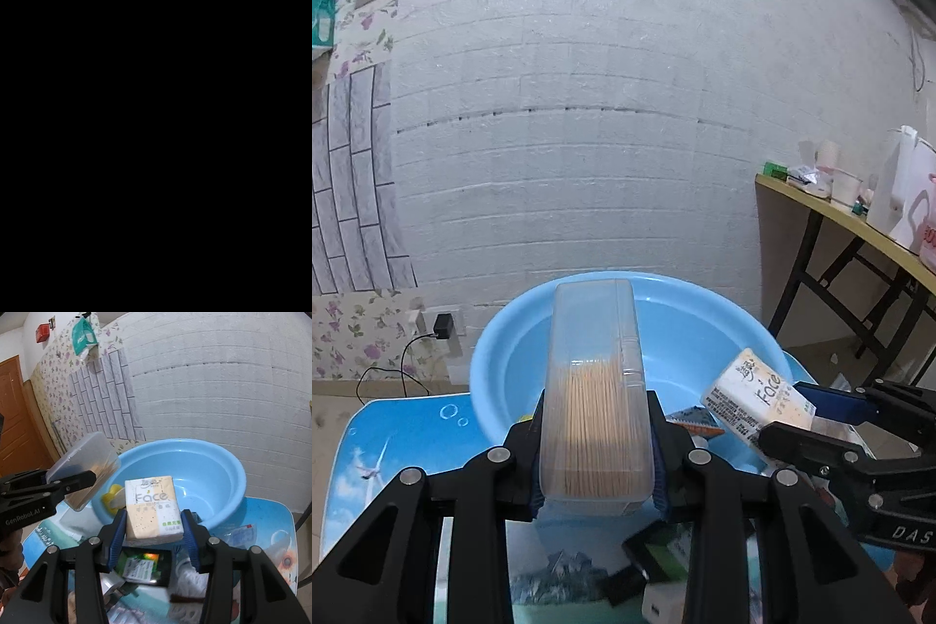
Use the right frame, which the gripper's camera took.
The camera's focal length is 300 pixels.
Give me the depth of the surface at x=353, y=407. Measure in millimeters. Just the number.
710
Give me the depth of the toothpick box near x=595, y=385. Measure in millimeters. Just the number.
87
Give me the depth of the surface at x=489, y=362. Measure in millimeters. Just the number.
201
Give me the depth of the surface at x=592, y=347. Measure in millimeters. Just the number.
95
Give me the depth of the surface at x=656, y=252. Measure in millimeters. Just the number.
757
Give me the depth of the surface at x=762, y=267. Measure in millimeters. Just the number.
868
